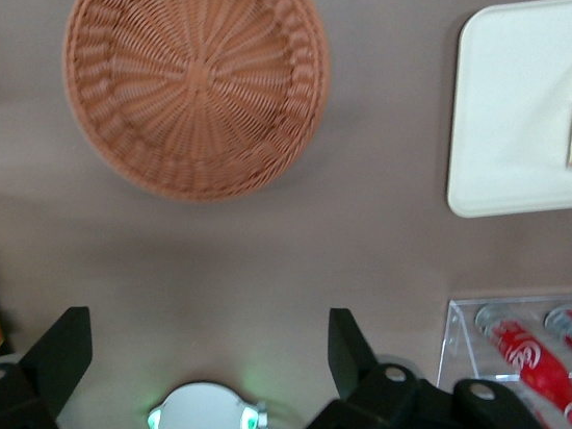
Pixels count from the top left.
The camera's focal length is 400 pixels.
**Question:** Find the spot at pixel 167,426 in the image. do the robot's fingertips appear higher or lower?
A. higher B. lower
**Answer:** A. higher

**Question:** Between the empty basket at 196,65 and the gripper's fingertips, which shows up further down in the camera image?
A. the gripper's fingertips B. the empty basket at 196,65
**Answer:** A. the gripper's fingertips

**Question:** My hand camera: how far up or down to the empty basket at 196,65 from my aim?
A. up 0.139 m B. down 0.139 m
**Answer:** A. up 0.139 m

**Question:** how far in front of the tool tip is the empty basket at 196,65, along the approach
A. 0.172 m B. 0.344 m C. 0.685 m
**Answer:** B. 0.344 m

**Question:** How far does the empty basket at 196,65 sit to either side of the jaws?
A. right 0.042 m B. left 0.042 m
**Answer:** B. left 0.042 m

